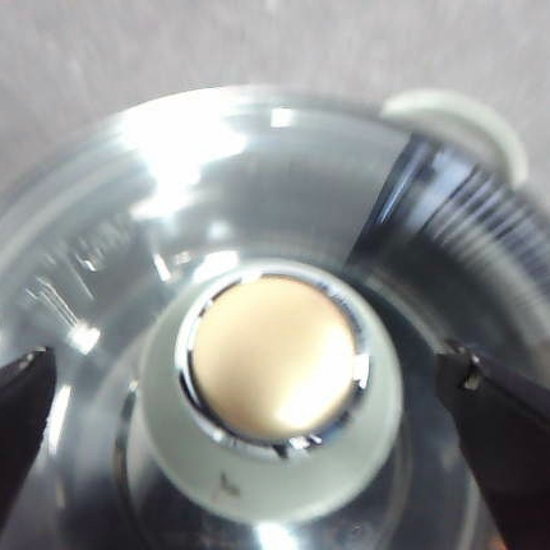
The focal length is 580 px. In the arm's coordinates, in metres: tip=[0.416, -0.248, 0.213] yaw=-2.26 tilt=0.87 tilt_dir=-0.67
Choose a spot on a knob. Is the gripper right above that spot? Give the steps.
Knob: at (272, 370)
Going straight down, the gripper lands at: (249, 363)
Offset right in the picture ~ 0.005 m
Offset up in the picture ~ -0.002 m
Picture right, in the arm's axes = (cos(yaw), sin(yaw)) = (cos(-2.26), sin(-2.26)) = (-0.636, -0.772)
Picture up, in the arm's axes = (-sin(yaw), cos(yaw)) = (0.772, -0.636)
Move = offset right * picture right + offset up * picture up = 0.005 * (-0.636, -0.772) + (-0.002) * (0.772, -0.636) = (-0.005, -0.003) m
Target = tip + move = (0.416, -0.248) + (-0.005, -0.003) = (0.411, -0.251) m
Distance to move = sqrt((-0.005)**2 + (-0.003)**2) = 0.006 m
Lined up (within 0.02 m)? 0.006 < 0.02, so yes
